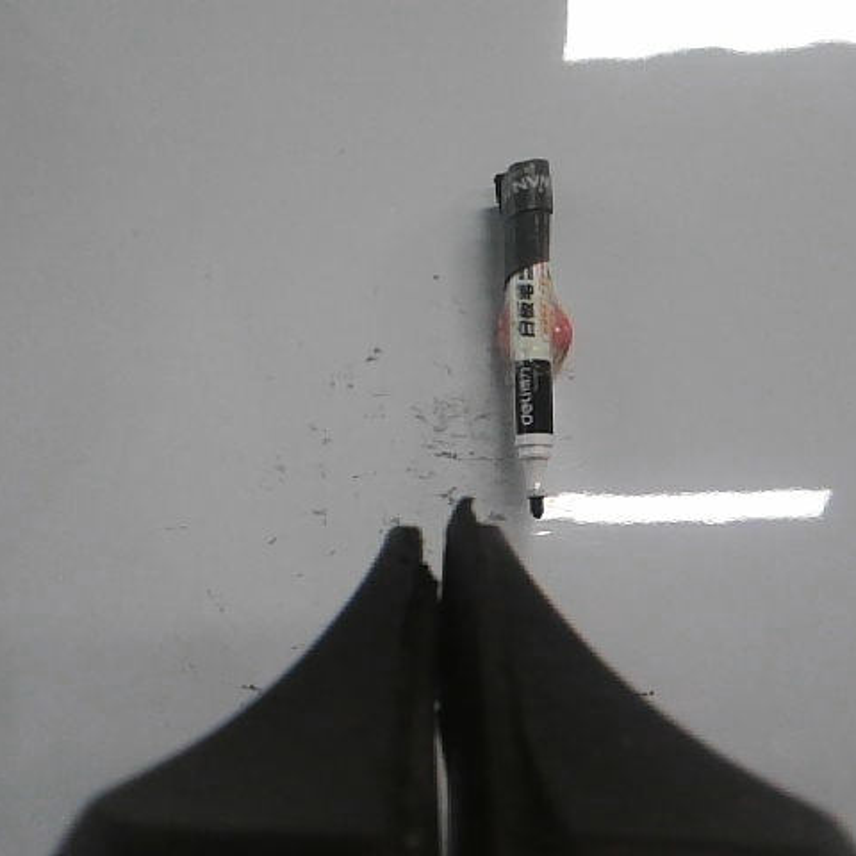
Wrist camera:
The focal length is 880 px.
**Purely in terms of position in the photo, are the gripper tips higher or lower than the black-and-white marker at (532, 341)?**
Lower.

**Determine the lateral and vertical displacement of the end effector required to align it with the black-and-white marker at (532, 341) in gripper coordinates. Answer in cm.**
Right: 3.5 cm and down: 2.5 cm.

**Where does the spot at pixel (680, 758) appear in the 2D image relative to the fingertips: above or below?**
Below.

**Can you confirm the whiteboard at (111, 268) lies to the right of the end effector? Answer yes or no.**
No.

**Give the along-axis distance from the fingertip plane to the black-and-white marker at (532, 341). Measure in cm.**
21.5 cm.

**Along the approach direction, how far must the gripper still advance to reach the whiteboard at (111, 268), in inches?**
10.3 in.

